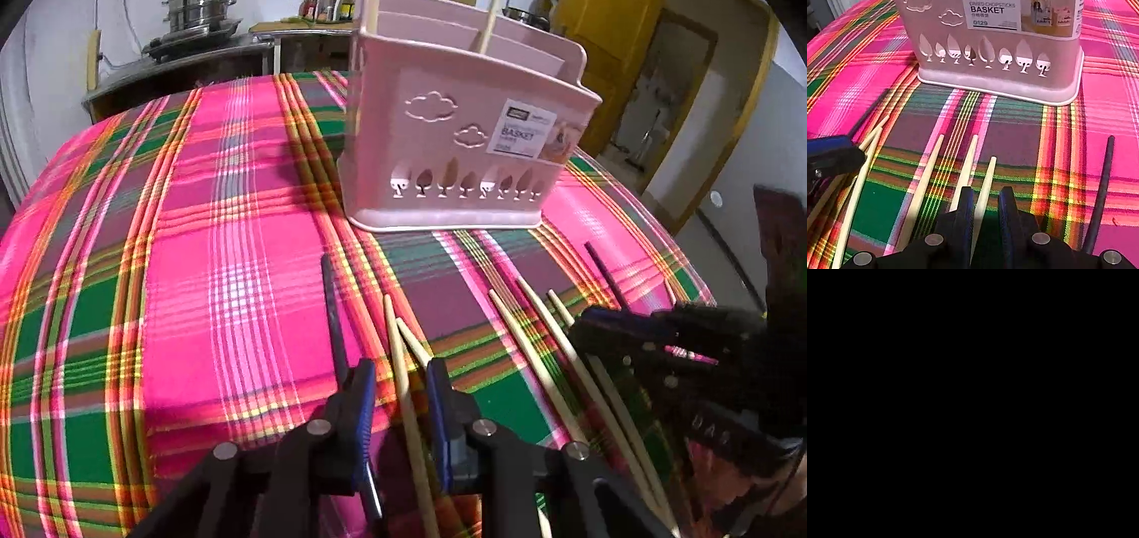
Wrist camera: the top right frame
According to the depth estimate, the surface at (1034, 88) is 16.6 cm from the camera.
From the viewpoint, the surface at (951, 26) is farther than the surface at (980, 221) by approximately 3.3 cm.
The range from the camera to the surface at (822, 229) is 13.1 cm.
